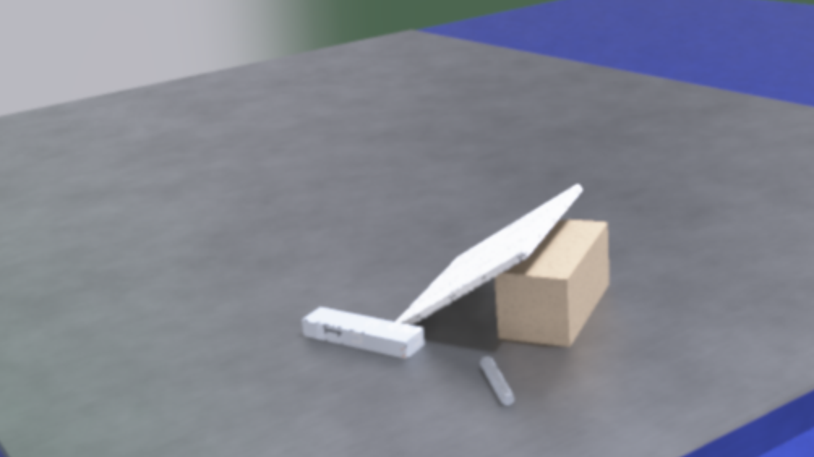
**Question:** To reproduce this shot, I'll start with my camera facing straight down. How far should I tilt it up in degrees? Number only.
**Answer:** 69

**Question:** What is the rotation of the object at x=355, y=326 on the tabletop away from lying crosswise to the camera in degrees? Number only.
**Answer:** 32

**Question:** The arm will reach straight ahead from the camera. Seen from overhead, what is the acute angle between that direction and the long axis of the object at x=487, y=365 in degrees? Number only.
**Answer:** 9

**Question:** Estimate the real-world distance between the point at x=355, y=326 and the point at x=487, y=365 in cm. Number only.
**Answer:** 10.4

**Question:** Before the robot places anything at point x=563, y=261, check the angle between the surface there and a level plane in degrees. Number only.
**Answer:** 0

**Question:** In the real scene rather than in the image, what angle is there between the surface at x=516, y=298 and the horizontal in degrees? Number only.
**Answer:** 90

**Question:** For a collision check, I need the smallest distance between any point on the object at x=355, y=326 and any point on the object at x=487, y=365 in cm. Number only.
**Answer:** 5.1

